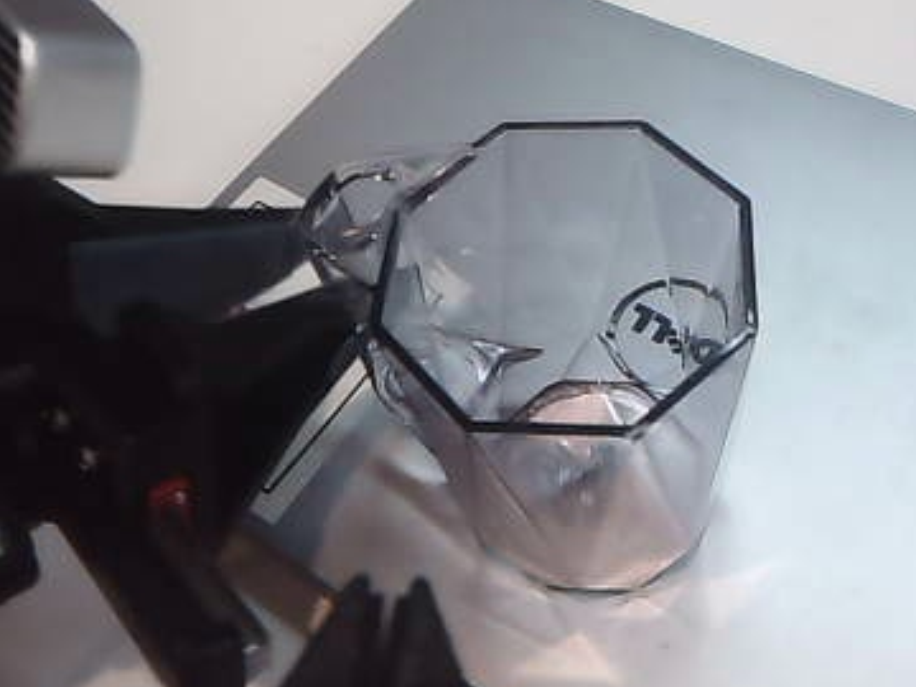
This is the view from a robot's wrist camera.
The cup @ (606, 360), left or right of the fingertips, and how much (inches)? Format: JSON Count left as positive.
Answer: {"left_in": -1.4}
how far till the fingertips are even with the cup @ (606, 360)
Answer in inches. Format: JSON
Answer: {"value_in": 7.4}
